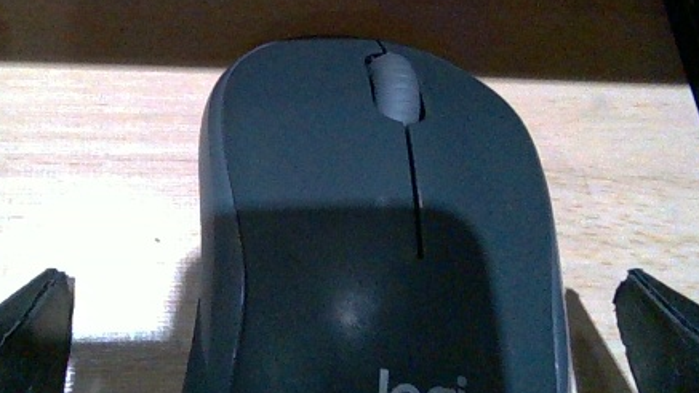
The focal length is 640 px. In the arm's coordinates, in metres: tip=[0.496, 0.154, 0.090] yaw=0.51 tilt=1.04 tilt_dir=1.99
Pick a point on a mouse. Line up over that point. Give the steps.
Mouse: at (378, 366)
Where the gripper would land: (335, 297)
Error right in the picture ~ 0.002 m
Error up in the picture ~ -0.014 m
Picture right, in the arm's axes = (cos(yaw), sin(yaw)) = (cos(0.51), sin(0.51)) = (0.873, 0.488)
Picture up, in the arm's axes = (-sin(yaw), cos(yaw)) = (-0.488, 0.873)
Move = error right * picture right + error up * picture up = 0.002 * (0.873, 0.488) + (-0.014) * (-0.488, 0.873) = (0.009, -0.011) m
New position = tip + move = (0.496, 0.154) + (0.009, -0.011) = (0.505, 0.143) m
Length of the move = sqrt(0.009**2 + (-0.011)**2) = 0.014 m
Lined up to begin with (within 0.02 m)? 0.014 < 0.02, so yes
